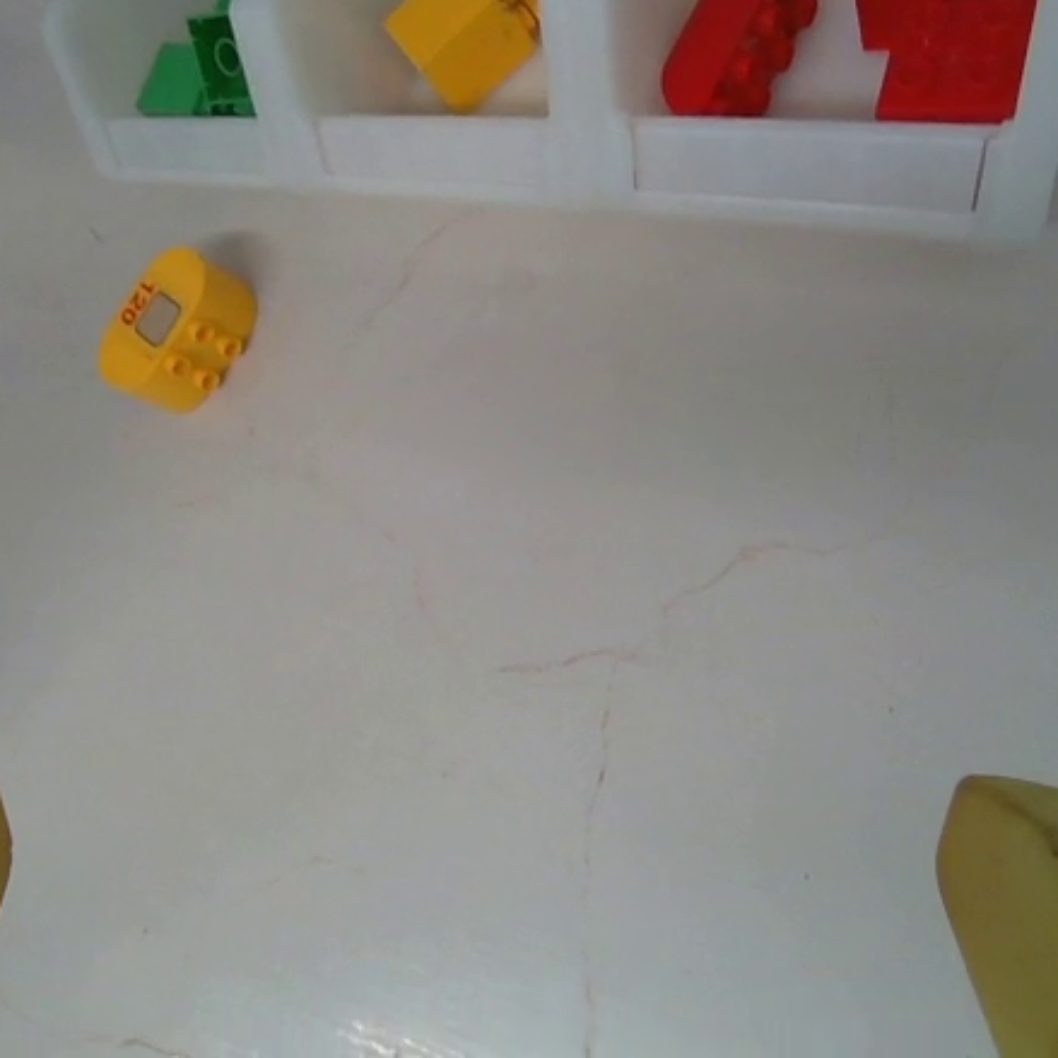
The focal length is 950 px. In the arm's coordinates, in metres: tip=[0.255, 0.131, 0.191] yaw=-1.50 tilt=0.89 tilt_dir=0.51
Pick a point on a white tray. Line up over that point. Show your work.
White tray: pixel (827, 162)
Where the gripper would land: (792, 798)
Offset right in the image ~ 0.032 m
Offset up in the image ~ 0.155 m
Image right, in the arm's axes = (cos(yaw), sin(yaw)) = (cos(-1.50), sin(-1.50)) = (0.071, -0.997)
Image up, in the arm's axes = (-sin(yaw), cos(yaw)) = (0.997, 0.071)
Move = offset right * image right + offset up * image up = 0.032 * (0.071, -0.997) + 0.155 * (0.997, 0.071) = (0.157, -0.021) m
Goal = tip + move = (0.255, 0.131) + (0.157, -0.021) = (0.412, 0.110) m
Length of the move = sqrt(0.157**2 + (-0.021)**2) = 0.158 m
Lined up to begin with (within 0.02 m)? 0.158 >= 0.02, so no
